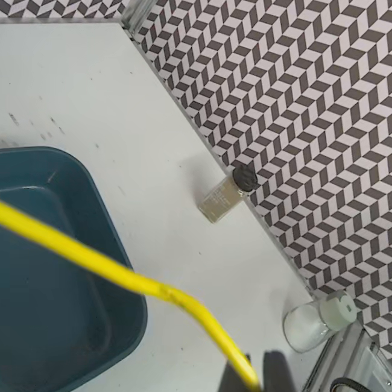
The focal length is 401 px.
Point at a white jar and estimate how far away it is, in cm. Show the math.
Position in the image: (316, 321)
Edges: (286, 340), (351, 297)
Span in pixels = √((351 - 286)² + (340 - 297)²) = 78 px
True span ≈ 13.2 cm
Depth = focal length × true span / span in pixels = 401 × 13.2 / 78 = 67.9 cm
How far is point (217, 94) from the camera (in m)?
0.83
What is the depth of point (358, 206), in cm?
73.7
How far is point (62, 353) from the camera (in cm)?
44.7
